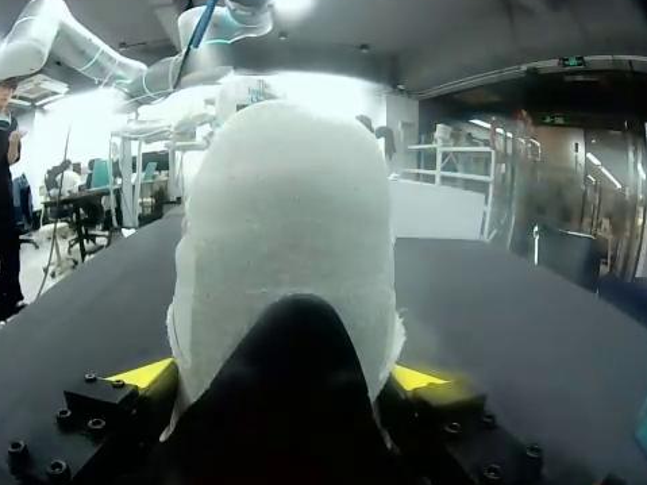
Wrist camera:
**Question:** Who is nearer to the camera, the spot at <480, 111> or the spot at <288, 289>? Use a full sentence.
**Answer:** Of the spot at <288, 289> and the spot at <480, 111>, the one nearer the lens is the spot at <288, 289>.

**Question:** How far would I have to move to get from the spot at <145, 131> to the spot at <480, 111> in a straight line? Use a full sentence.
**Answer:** The estimated distance from the spot at <480, 111> to the spot at <145, 131> is 5.130 m.

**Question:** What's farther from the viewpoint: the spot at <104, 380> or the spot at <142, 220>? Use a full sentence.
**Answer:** In terms of distance to the camera, between the spot at <104, 380> and the spot at <142, 220> the larger belongs to the spot at <142, 220>.

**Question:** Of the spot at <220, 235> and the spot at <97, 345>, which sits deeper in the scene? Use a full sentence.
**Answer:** Of the spot at <220, 235> and the spot at <97, 345>, the camera is farther from the spot at <97, 345>.

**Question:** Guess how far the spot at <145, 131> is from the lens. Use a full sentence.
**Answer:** The estimated depth of the spot at <145, 131> from the camera is 1.524 m.

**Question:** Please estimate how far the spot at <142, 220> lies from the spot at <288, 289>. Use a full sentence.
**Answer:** The real-world distance between the spot at <142, 220> and the spot at <288, 289> is approximately 2.563 m.

